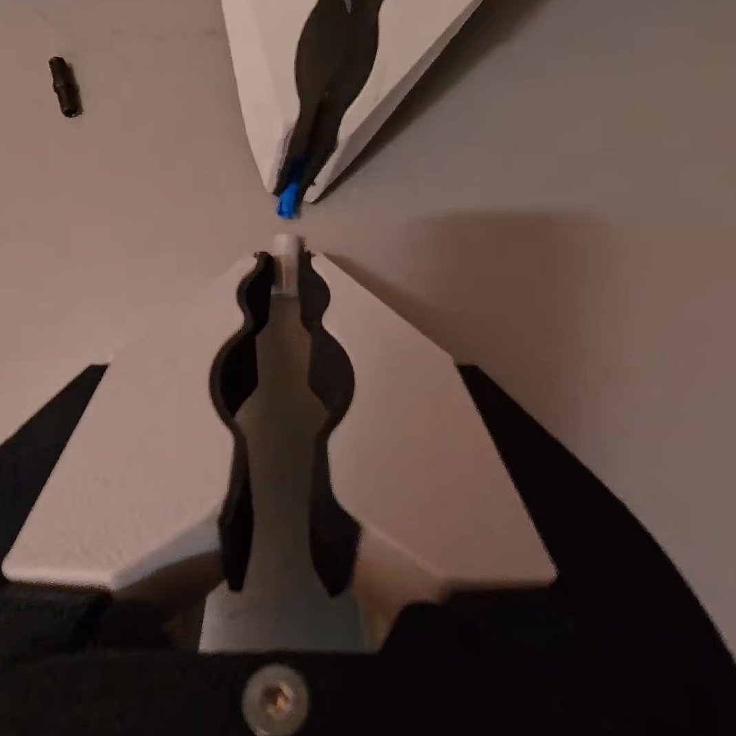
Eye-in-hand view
Query: Work out how far point column 525, row 392 is from the camera's viewpoint. Give it in mm.
Result: Around 159 millimeters
Query: Work out how far point column 199, row 201 is from the camera's viewpoint. Give it in mm.
Result: Around 147 millimeters
Query: Work out how far the black pin at column 65, row 85 is from the camera's viewpoint. Give it in mm.
Result: Around 136 millimeters
Query: Work out how far the pale grey sleeve at column 284, row 263 is from the camera's viewpoint. Give it in mm.
Result: Around 149 millimeters
